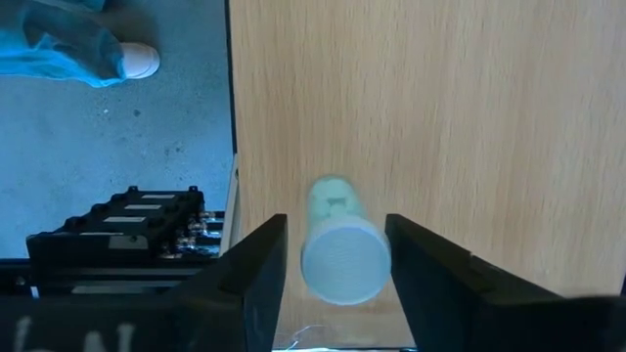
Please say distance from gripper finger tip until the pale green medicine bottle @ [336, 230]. 1.1 inches
